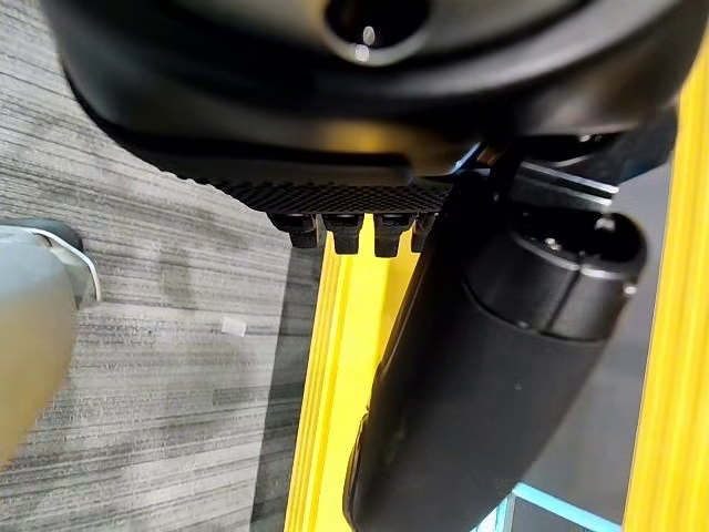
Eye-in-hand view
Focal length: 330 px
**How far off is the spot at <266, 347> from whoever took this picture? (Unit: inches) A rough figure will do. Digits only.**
24

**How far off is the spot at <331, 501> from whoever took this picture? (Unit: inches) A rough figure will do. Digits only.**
18

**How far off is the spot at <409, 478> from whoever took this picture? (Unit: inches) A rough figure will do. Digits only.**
3

